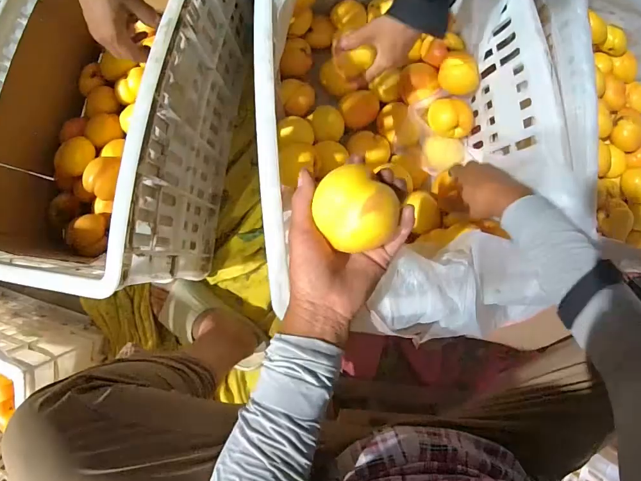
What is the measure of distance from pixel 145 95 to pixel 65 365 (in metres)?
0.363

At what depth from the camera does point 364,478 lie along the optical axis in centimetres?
28.9

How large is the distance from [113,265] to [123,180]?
7.8cm

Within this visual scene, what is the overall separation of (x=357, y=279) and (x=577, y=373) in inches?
10.83

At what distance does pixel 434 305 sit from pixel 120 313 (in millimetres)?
518

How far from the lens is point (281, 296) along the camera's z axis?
0.340 metres

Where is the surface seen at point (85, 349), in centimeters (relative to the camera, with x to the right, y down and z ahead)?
(-36.5, 15.4, 51.1)

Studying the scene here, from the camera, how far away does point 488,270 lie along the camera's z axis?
0.378m

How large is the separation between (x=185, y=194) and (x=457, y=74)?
16.63 inches

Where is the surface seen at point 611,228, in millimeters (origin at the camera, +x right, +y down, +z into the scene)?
(471, -37, 513)

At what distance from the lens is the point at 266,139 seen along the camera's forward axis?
347 millimetres

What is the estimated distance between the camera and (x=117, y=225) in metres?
0.324

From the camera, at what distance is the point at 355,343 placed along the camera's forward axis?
25.43 inches

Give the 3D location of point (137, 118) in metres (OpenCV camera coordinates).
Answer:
(-0.169, -0.118, 0.327)

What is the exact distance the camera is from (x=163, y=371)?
0.344 m

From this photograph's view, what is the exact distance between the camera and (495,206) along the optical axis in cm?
39.3

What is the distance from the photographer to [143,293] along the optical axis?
603 mm

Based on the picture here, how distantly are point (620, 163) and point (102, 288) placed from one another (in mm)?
789
